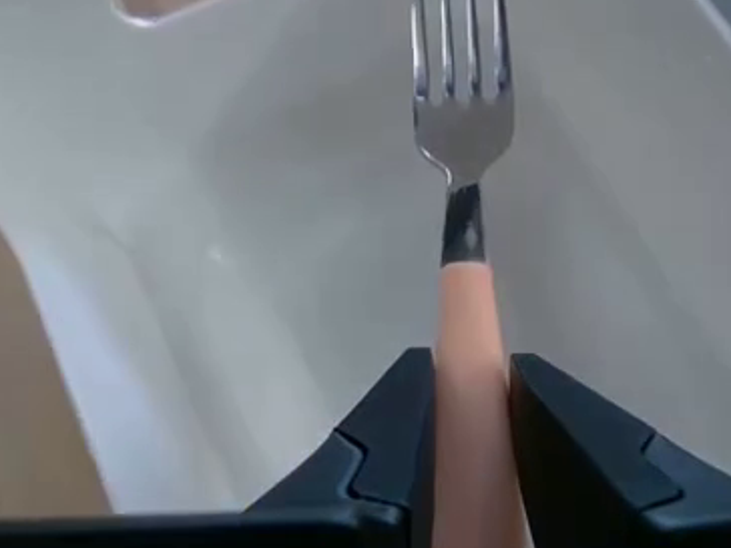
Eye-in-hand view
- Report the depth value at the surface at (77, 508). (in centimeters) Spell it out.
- Eighteen centimetres.
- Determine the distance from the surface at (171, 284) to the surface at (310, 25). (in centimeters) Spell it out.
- Eight centimetres.
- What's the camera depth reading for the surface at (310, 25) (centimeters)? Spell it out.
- Eighteen centimetres.
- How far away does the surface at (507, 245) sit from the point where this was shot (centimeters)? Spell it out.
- Eighteen centimetres.
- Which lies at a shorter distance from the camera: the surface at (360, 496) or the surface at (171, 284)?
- The surface at (360, 496).
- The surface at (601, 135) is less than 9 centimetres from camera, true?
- No.
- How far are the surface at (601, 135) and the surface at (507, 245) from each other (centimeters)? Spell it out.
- Four centimetres.
